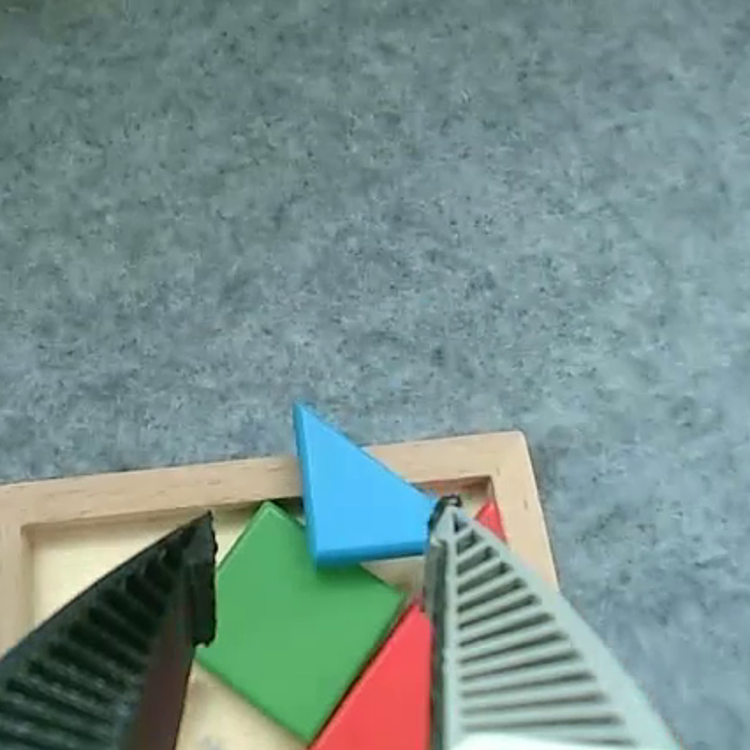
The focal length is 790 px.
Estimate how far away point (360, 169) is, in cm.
21.3
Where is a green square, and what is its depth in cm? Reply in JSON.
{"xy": [301, 625], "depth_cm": 16.2}
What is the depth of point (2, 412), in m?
0.190
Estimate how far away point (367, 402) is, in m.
0.190
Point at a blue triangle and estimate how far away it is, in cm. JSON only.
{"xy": [363, 511], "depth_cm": 16.2}
